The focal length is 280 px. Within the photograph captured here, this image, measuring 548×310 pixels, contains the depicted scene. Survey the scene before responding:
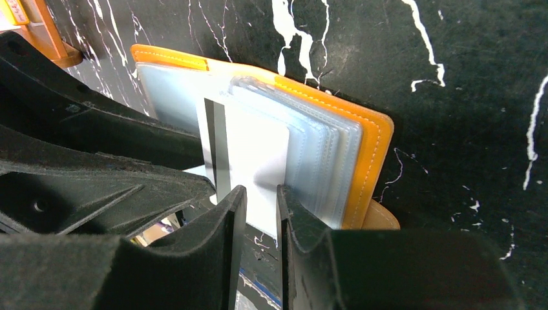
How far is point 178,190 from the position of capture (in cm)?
14.6

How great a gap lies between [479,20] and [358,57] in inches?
1.43

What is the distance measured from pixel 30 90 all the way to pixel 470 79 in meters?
0.187

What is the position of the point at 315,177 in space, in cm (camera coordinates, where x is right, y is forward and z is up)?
(1.9, 12.9, -0.9)

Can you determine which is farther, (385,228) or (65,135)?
(65,135)

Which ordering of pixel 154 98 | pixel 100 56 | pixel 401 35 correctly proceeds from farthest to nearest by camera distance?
pixel 100 56 > pixel 154 98 > pixel 401 35

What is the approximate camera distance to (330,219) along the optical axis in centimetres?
13.9

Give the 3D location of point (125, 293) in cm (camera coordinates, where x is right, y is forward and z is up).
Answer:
(-2.2, 4.0, -2.0)

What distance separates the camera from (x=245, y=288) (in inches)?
12.30

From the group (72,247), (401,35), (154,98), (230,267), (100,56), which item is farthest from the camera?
(100,56)

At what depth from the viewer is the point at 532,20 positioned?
66 millimetres

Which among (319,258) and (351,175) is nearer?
(319,258)

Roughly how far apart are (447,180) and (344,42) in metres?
0.061

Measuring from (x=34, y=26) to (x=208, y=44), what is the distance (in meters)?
0.371

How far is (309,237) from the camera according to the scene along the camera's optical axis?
7.6cm

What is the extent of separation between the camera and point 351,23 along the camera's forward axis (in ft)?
0.316

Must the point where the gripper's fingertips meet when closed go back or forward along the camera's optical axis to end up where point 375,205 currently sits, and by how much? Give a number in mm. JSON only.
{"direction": "back", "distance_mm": 26}

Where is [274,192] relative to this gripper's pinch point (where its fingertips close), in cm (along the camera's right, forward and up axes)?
(0.8, 0.4, -0.1)

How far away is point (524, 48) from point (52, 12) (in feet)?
1.566

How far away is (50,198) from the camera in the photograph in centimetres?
13.6

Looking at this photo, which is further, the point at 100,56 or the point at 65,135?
the point at 100,56

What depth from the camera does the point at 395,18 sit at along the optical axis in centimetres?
8.6

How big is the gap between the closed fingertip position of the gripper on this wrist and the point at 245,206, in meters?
0.018

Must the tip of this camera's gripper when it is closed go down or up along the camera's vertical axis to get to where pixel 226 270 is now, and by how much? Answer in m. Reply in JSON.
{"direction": "down", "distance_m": 0.024}

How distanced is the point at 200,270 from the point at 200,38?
0.137 m

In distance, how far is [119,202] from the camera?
14.5cm

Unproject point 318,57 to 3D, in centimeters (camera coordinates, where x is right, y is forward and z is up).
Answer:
(1.8, 11.2, 4.0)
